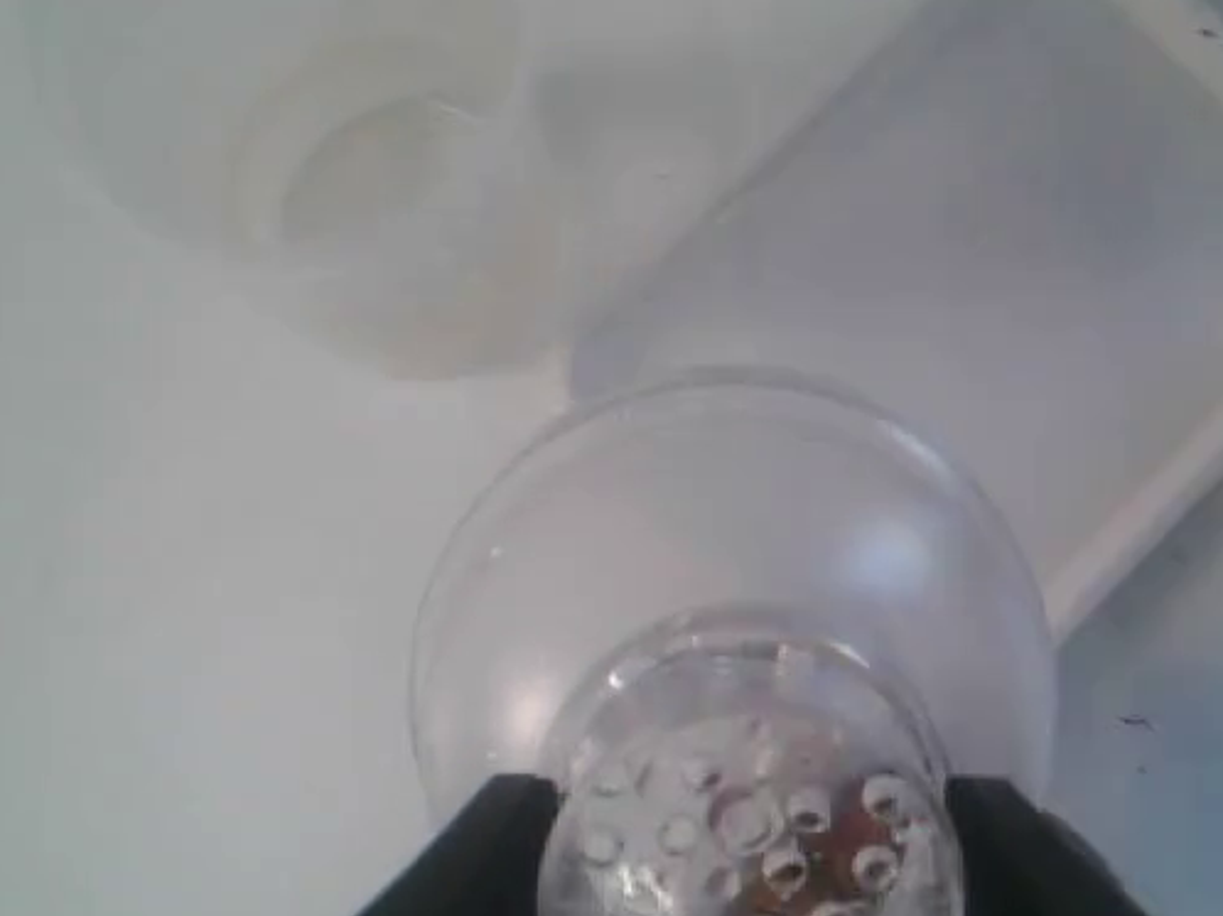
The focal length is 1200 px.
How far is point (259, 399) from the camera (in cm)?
37.7
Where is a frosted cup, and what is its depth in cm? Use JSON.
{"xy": [335, 141], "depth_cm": 38.6}
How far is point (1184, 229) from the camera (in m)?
0.40
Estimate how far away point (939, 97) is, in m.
0.40
